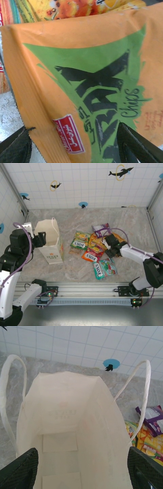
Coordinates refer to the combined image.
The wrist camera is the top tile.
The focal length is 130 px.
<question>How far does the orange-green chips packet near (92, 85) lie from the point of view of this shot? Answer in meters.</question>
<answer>0.094</answer>
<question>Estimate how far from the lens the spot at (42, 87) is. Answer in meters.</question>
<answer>0.077</answer>
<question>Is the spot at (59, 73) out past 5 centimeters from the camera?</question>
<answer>yes</answer>
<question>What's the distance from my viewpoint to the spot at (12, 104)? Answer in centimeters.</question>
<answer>11.2</answer>
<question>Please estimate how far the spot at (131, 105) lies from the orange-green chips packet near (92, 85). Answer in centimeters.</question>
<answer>4.1</answer>
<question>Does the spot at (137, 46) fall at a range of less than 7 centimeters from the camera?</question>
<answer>no</answer>
